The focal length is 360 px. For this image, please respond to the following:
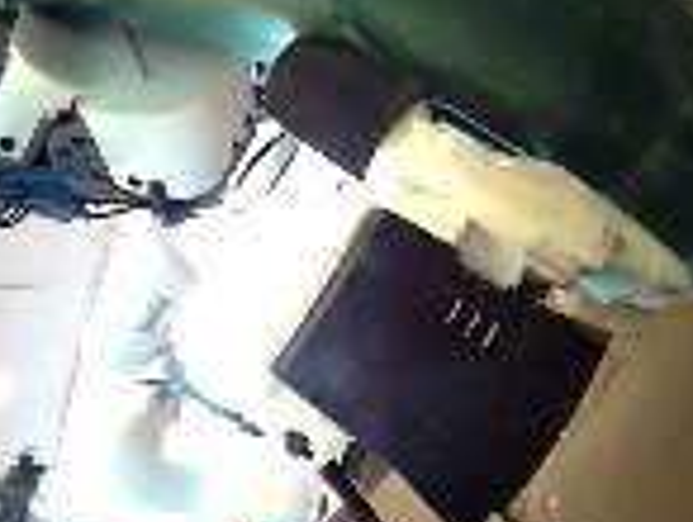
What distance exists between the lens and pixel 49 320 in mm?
2230

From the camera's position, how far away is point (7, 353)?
5.692 ft

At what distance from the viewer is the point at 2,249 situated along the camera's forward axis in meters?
1.57

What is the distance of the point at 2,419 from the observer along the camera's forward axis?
1713 millimetres

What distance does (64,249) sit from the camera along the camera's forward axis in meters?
2.29

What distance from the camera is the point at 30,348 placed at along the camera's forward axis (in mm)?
2009

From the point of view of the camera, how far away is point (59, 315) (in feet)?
7.75
